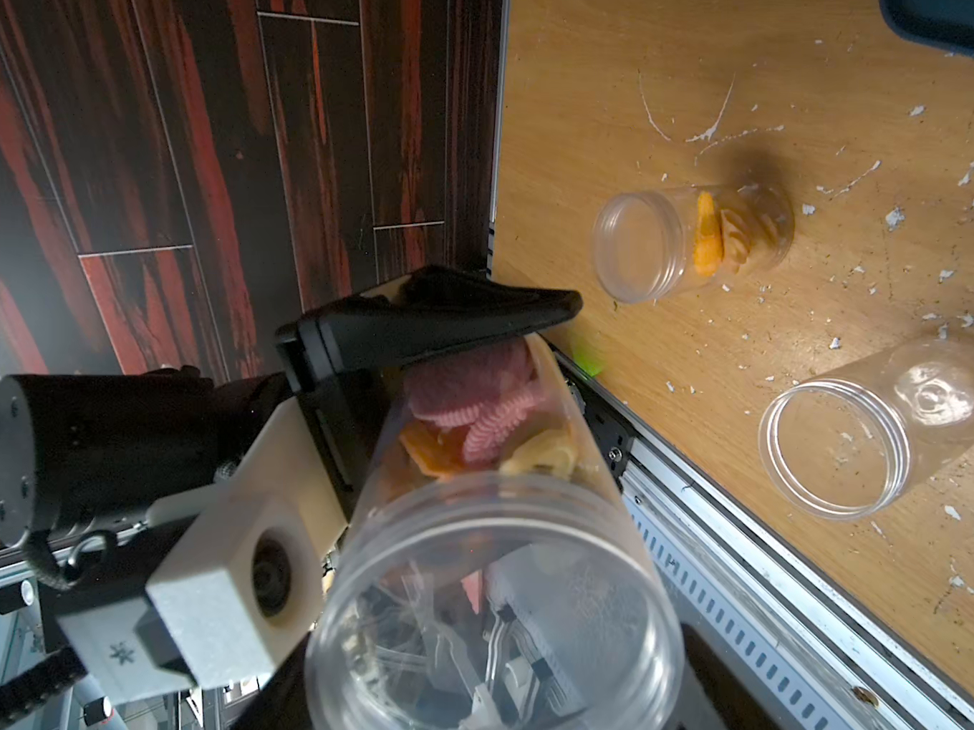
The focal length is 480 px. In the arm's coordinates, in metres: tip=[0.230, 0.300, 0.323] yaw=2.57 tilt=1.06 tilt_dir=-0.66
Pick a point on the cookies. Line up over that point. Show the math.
Cookies: pixel (476, 413)
Spot straight below the gripper: (492, 653)
Offset right in the image ≈ -0.053 m
Offset up in the image ≈ 0.022 m
Image right, in the arm's axes = (cos(yaw), sin(yaw)) = (cos(2.57), sin(2.57)) = (-0.841, 0.541)
Image up, in the arm's axes = (-sin(yaw), cos(yaw)) = (-0.541, -0.841)
Move = offset right * image right + offset up * image up = -0.053 * (-0.841, 0.541) + 0.022 * (-0.541, -0.841) = (0.033, -0.047) m
New position = tip + move = (0.230, 0.300) + (0.033, -0.047) = (0.263, 0.253) m
Distance to move = sqrt(0.033^2 + (-0.047)^2) = 0.057 m
Lined up before the move (within 0.02 m)? 0.057 >= 0.02, so no
